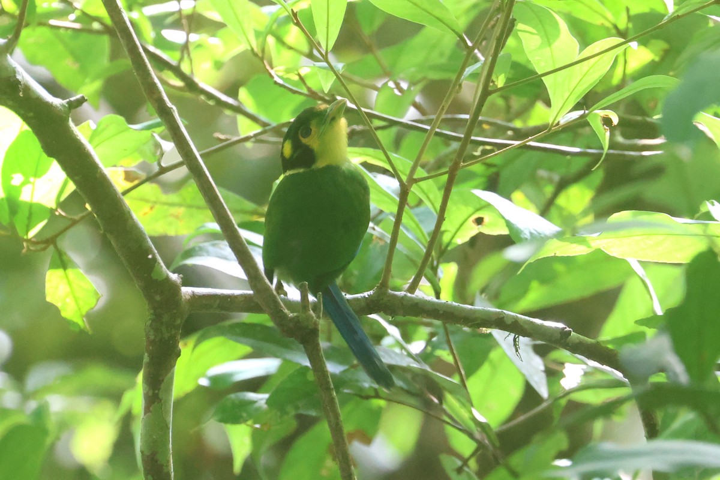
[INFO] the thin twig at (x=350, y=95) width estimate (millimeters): 4
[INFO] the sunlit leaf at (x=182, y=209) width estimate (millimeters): 44
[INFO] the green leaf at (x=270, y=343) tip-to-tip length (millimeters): 122
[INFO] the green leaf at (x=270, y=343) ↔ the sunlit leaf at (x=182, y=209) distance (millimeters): 193
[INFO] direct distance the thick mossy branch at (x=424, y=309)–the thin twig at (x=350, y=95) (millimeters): 171
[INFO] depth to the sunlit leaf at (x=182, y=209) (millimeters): 952
